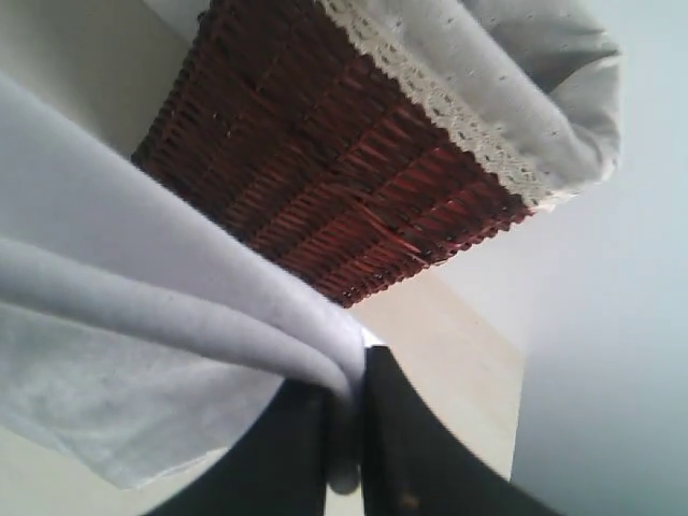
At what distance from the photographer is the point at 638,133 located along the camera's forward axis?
556mm

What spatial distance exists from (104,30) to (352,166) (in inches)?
16.42

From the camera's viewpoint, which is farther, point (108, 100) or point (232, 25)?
point (108, 100)

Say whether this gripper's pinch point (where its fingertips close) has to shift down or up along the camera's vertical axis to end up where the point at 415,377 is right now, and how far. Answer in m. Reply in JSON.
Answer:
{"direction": "down", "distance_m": 0.143}

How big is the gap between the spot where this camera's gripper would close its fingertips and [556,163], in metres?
0.27

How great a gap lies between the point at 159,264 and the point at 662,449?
37.35 inches

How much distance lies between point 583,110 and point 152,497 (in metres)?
0.46

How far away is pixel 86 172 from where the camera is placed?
106 mm

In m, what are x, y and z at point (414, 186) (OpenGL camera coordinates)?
(0.056, 0.039, -0.406)

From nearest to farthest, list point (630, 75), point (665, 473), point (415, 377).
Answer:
point (630, 75) → point (415, 377) → point (665, 473)

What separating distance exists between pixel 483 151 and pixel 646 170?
12.50 inches

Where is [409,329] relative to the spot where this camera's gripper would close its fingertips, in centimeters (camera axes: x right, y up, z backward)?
(8.8, -8.8, -58.2)

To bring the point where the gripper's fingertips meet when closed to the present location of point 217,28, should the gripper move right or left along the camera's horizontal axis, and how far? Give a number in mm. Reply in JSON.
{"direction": "left", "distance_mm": 97}

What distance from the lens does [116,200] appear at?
0.351 ft

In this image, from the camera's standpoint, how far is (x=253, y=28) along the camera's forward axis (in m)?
0.40

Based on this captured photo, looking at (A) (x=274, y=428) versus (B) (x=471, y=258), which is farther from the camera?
(B) (x=471, y=258)

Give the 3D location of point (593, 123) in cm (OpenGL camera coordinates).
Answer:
(18.2, 8.2, -38.6)

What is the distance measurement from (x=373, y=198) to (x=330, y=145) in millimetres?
55

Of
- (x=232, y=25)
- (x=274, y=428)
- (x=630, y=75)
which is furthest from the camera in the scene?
(x=630, y=75)

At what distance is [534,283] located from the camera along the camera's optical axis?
72.4 centimetres

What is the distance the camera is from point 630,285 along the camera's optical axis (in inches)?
26.22

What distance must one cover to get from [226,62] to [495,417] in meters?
0.56

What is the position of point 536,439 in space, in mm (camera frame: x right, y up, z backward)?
(347, -358, -949)

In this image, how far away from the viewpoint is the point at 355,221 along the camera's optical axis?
457 millimetres

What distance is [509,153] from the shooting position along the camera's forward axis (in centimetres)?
35.1

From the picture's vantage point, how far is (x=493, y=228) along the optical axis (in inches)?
15.86

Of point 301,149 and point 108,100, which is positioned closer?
point 301,149
